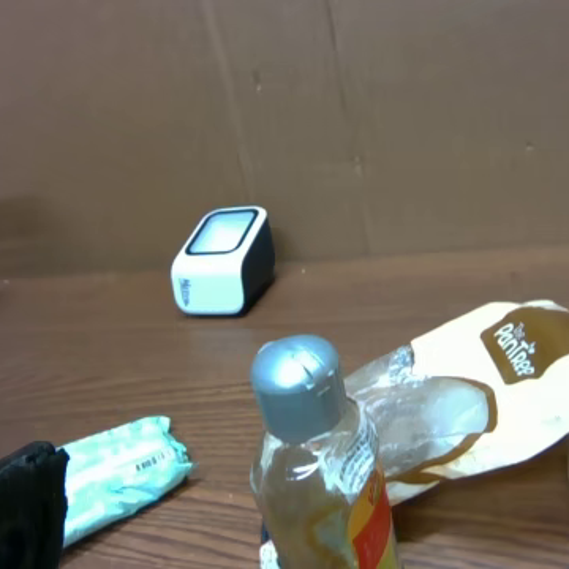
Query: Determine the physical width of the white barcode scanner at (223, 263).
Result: 12 centimetres
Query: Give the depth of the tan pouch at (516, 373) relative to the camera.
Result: 29 centimetres
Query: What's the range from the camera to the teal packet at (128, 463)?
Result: 35 centimetres
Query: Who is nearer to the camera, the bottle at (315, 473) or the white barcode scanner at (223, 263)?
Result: The bottle
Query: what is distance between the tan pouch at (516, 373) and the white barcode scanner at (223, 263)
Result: 35 centimetres
